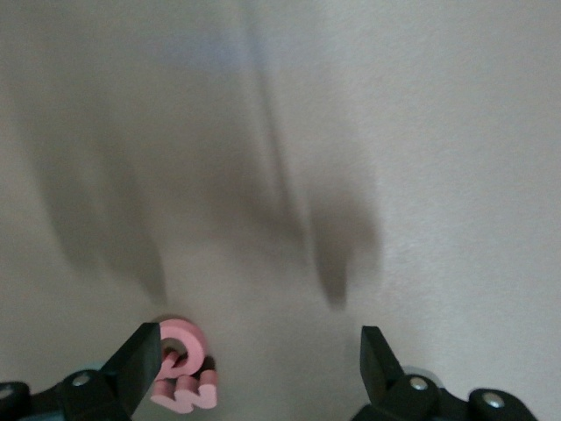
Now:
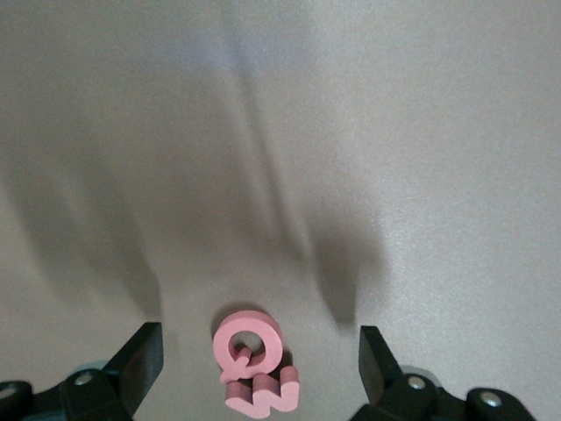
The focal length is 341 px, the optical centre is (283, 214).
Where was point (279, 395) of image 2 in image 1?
[198, 395]
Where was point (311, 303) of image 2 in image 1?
[231, 317]
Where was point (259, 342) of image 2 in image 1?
[186, 347]
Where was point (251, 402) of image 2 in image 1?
[174, 399]
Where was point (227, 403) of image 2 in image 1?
[152, 398]
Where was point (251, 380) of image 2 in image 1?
[175, 380]
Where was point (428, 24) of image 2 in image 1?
[333, 82]
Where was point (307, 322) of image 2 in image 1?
[227, 332]
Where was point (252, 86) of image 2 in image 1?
[178, 126]
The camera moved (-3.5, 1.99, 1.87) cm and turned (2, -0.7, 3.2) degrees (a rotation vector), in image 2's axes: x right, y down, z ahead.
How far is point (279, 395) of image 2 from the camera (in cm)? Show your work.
Match in image 1: (198, 395)
Lens distortion: small
Corrected for the turn = (198, 395) rotated by (-2, 0.7, -3.2) degrees = (212, 414)
Parallax in x = 212 - 279 = -67 px
Pixels from centre = 212 - 283 = -71 px
Depth = (focal length * move right - pixels from centre * move ahead) / parallax = (341 * (-3.5) - (-71) * 1.87) / (-67) = (-1193.5 - (-132.77)) / (-67) = -1060.73 / (-67) = 15.8 cm
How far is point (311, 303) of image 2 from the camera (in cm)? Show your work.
Match in image 1: (231, 317)
Lens distortion: small
Corrected for the turn = (231, 317) rotated by (-2, 0.7, -3.2) degrees = (241, 333)
Parallax in x = 241 - 311 = -70 px
Pixels from centre = 241 - 283 = -42 px
Depth = (focal length * move right - pixels from centre * move ahead) / parallax = (341 * (-3.5) - (-42) * 1.87) / (-70) = (-1193.5 - (-78.54)) / (-70) = -1114.96 / (-70) = 15.9 cm
